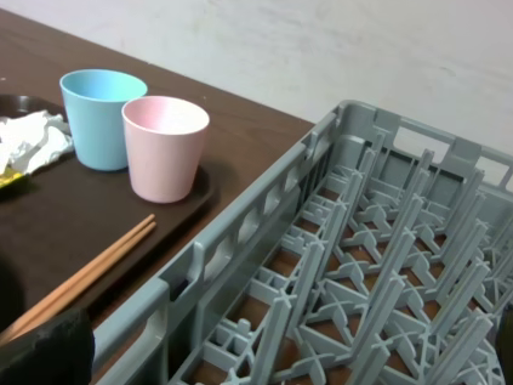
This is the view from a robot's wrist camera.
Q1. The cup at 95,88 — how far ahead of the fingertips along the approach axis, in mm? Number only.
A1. 327

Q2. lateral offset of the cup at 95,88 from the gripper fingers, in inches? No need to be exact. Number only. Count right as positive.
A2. -8

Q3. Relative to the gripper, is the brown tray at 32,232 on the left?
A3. yes

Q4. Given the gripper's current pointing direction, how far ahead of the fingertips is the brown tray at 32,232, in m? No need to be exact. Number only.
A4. 0.20

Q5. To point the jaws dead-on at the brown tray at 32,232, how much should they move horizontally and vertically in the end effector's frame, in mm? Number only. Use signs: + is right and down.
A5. -215, 87

